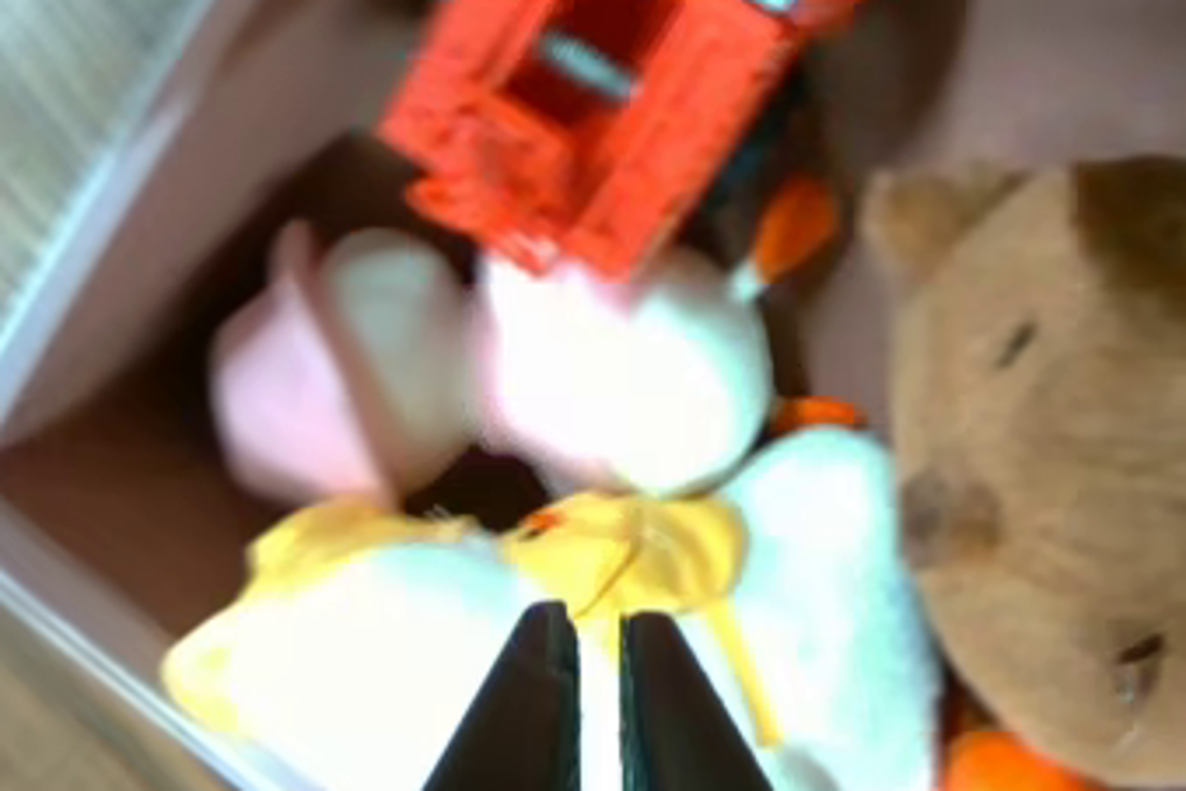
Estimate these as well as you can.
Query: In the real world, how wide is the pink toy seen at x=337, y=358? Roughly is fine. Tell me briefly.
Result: About 43 millimetres across.
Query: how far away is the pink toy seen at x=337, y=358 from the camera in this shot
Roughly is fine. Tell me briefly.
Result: Roughly 190 millimetres from the viewpoint.
